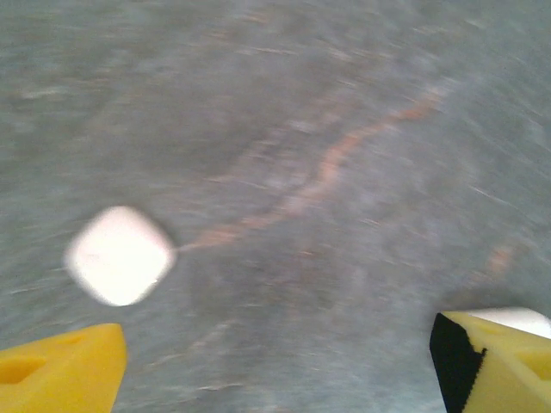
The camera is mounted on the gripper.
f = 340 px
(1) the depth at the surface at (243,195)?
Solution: 19.4 cm
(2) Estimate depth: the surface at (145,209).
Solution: 19.2 cm
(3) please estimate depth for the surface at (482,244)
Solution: 19.6 cm
